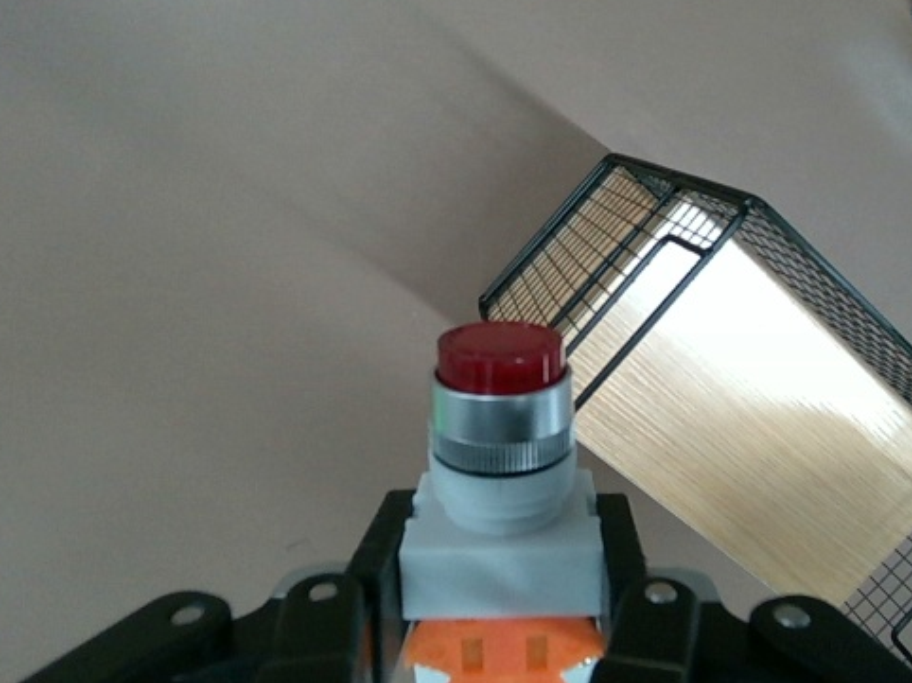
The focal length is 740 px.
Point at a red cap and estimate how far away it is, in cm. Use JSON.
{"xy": [485, 358], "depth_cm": 12.7}
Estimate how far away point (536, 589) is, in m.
0.129
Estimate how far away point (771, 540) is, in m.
0.481
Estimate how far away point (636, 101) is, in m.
0.554
